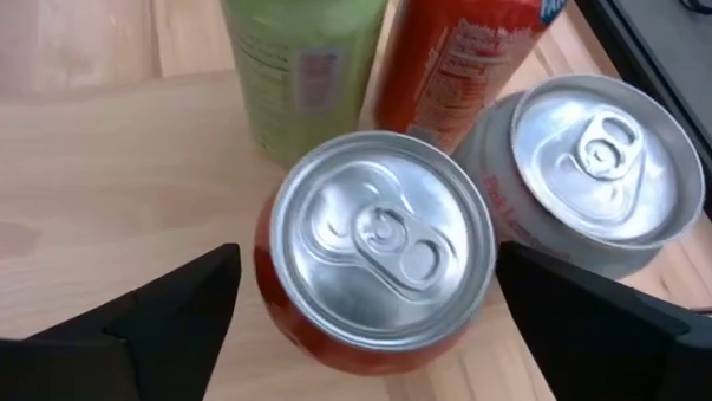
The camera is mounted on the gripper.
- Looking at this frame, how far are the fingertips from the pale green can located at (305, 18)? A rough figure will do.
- I'd put it at 8cm.
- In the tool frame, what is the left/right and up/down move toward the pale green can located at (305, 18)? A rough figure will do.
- Move the gripper 2cm left and 6cm up.
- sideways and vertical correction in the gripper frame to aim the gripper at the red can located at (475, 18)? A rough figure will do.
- Go 4cm right and 7cm up.
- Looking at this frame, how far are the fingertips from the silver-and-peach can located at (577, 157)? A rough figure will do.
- I'd put it at 7cm.
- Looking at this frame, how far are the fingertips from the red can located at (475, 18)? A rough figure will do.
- I'd put it at 10cm.
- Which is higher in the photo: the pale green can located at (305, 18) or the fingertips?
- In the photo, the pale green can located at (305, 18) appears higher than the fingertips.
